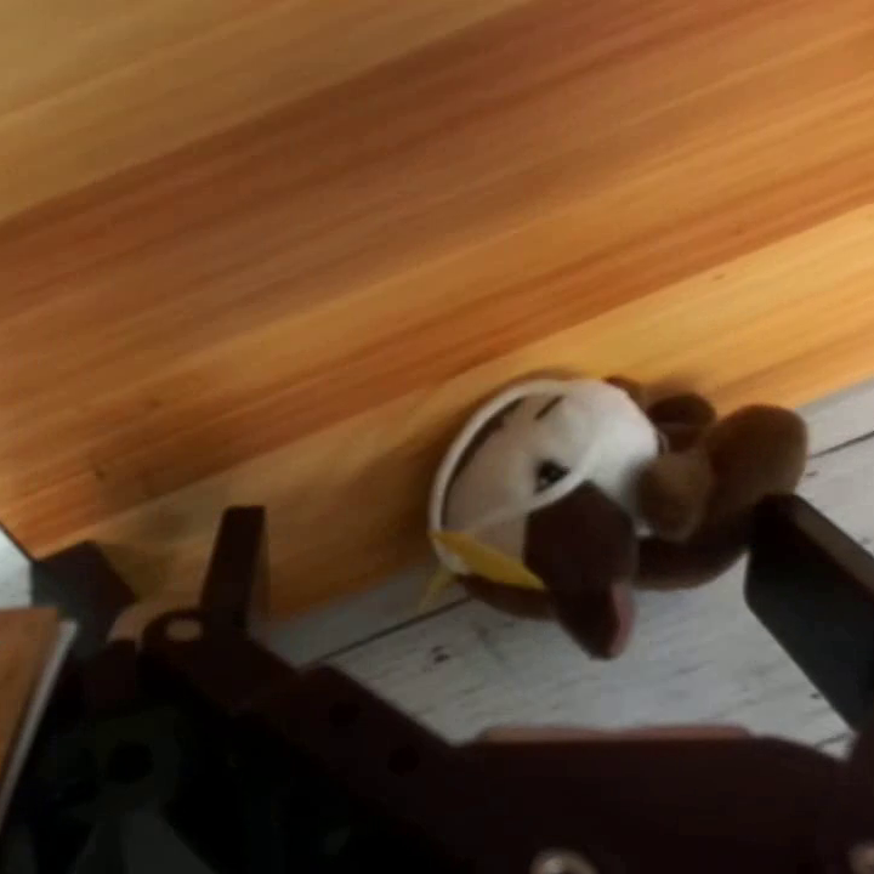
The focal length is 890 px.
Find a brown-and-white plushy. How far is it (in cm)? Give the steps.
Location: (602, 487)
Endpoints: (434, 487), (746, 542)
Size in pixels = √((746 − 434)² + (542 − 487)²) = 317 px
True size ≈ 5.5 cm
Depth = focal length × true size / size in pixels = 890 × 5.5 / 317 = 15.4 cm
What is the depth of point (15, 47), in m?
0.107
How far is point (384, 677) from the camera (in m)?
0.181
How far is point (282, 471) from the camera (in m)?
0.165
